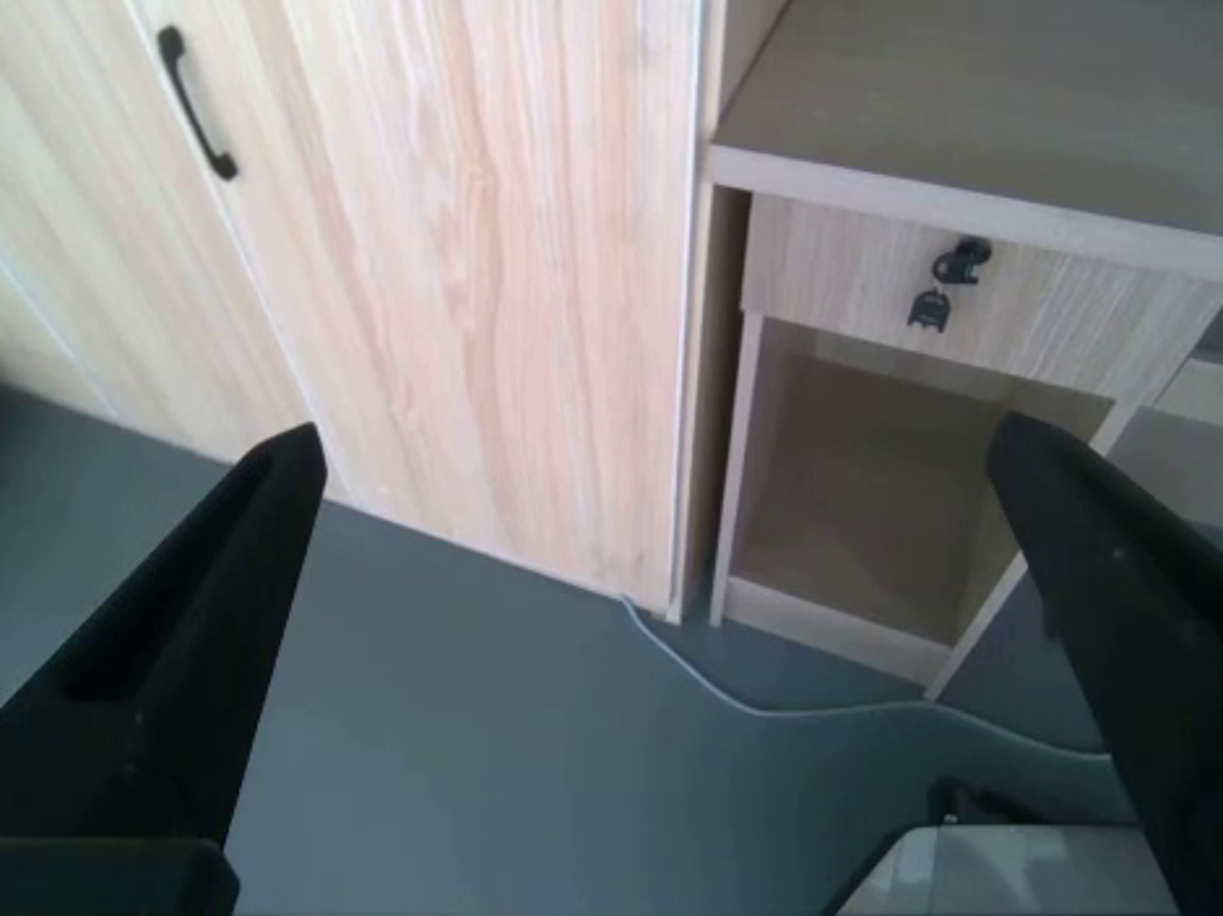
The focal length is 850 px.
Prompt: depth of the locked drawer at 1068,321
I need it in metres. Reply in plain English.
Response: Seen from the camera, the locked drawer at 1068,321 lies at a depth of 0.575 m.

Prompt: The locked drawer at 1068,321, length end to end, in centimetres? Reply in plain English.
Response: End to end, the locked drawer at 1068,321 spans about 29.7 cm.

